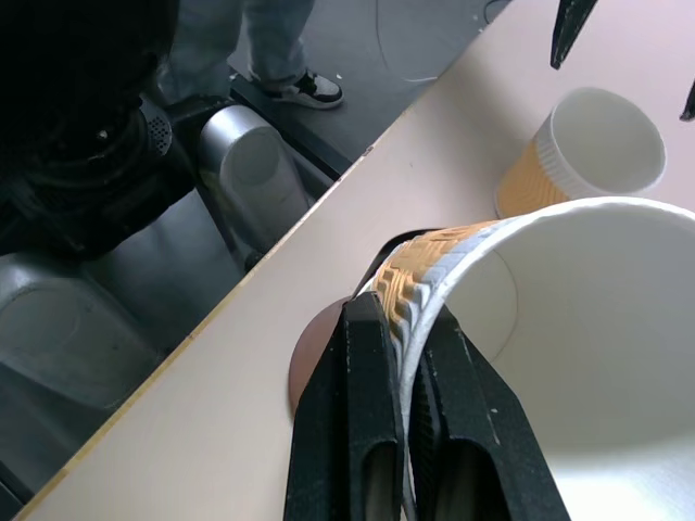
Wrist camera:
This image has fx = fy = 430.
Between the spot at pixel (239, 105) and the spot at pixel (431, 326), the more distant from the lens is the spot at pixel (239, 105).
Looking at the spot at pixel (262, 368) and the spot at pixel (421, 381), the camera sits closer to the spot at pixel (421, 381).
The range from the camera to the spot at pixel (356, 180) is 0.303m.
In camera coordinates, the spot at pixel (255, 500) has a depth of 0.229m.
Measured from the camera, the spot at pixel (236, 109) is 0.436m away.
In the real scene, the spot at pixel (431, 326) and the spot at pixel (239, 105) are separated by 0.430m, point to point.
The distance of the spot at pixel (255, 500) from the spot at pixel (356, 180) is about 0.207m.
